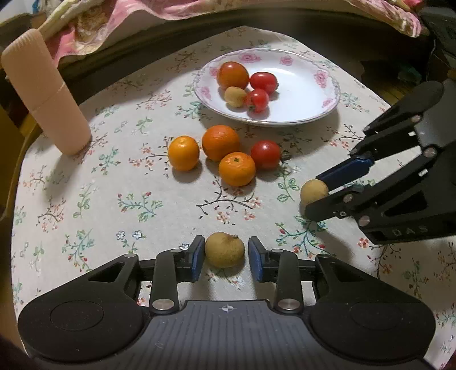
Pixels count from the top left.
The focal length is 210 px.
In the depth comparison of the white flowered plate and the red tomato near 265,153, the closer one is the red tomato.
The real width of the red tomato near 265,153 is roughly 27 millimeters.
